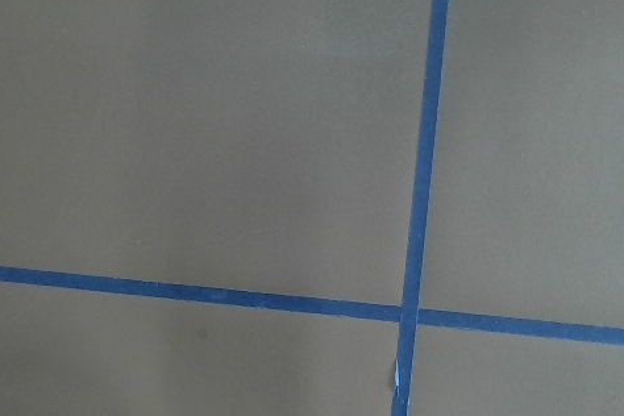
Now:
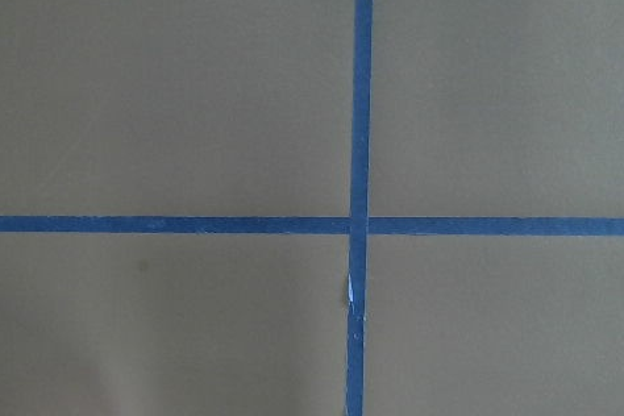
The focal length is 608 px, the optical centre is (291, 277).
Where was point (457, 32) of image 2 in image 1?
[514, 145]
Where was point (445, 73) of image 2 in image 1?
[501, 182]
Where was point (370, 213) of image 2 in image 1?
[421, 305]
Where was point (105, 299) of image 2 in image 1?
[163, 362]
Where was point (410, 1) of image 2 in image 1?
[473, 113]
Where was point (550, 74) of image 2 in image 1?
[597, 193]
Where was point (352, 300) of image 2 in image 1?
[397, 385]
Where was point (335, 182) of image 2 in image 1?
[390, 273]
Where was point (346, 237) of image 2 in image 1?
[397, 325]
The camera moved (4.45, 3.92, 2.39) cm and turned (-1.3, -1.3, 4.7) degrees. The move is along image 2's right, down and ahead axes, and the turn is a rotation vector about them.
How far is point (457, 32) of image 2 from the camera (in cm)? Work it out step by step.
Same point in image 1: (514, 145)
Lens distortion: small
Corrected for the turn = (514, 145) rotated by (1.3, 1.3, -4.7) degrees = (519, 111)
Parallax in y = 111 − 32 = 79 px
Pixels from centre = 111 − 277 = -166 px
Depth = (focal length × move down − pixels from centre × move ahead) / parallax = (608 × 3.92 − (-166) × 2.39) / 79 = (2383.36 − (-396.74)) / 79 = 2780.1 / 79 = 35.2 cm
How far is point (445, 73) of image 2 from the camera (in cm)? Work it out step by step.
Same point in image 1: (501, 182)
Lens distortion: small
Corrected for the turn = (501, 182) rotated by (1.3, 1.3, -4.7) degrees = (508, 149)
Parallax in y = 149 − 73 = 76 px
Pixels from centre = 149 − 277 = -128 px
Depth = (focal length × move down − pixels from centre × move ahead) / parallax = (608 × 3.92 − (-128) × 2.39) / 76 = (2383.36 − (-305.92)) / 76 = 2689.28 / 76 = 35.4 cm
